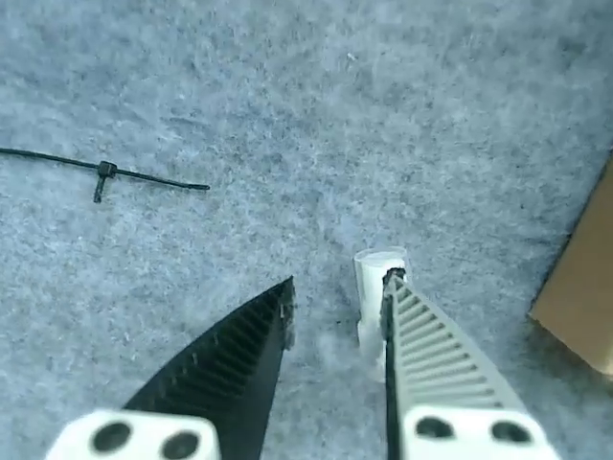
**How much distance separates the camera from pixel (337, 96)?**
0.140 meters

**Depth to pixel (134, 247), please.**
0.152 meters

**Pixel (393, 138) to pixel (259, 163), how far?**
0.045 meters

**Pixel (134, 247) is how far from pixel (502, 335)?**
0.135 meters

